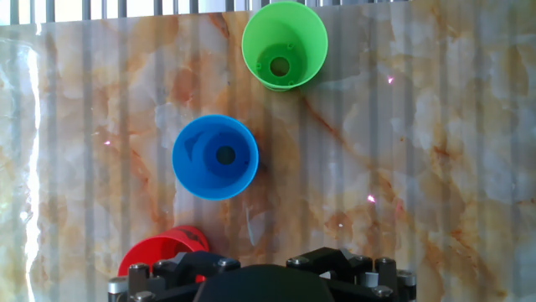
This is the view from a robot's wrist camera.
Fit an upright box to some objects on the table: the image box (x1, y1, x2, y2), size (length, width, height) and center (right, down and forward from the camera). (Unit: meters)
blue plastic cup: [172, 115, 259, 200], [0.074, 0.074, 0.083], [-0.047, 0.006, 0.378] m

